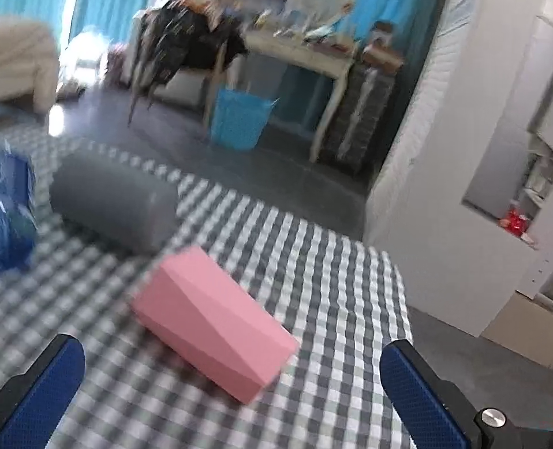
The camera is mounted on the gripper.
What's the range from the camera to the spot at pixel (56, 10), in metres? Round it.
roughly 2.57 m
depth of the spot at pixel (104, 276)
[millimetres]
roughly 259 mm
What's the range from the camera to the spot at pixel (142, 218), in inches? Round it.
roughly 10 in
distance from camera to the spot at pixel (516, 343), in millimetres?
roughly 1223 mm
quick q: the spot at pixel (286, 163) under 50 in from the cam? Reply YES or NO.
NO
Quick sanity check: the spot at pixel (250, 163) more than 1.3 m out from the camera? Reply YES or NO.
YES
